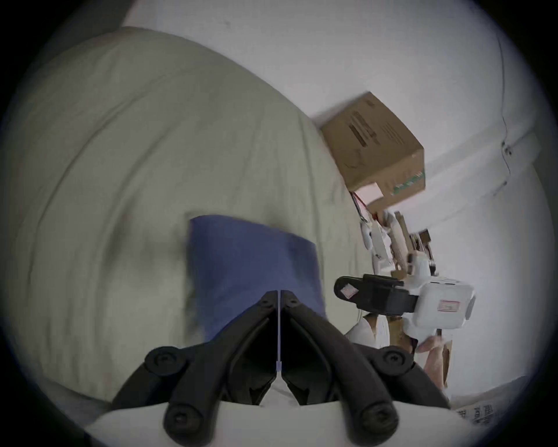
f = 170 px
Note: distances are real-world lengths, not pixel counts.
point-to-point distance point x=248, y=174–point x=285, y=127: 36.7 centimetres
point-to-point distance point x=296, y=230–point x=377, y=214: 115.6 centimetres
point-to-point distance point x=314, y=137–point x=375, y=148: 35.5 centimetres
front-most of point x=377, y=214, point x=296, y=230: point x=296, y=230
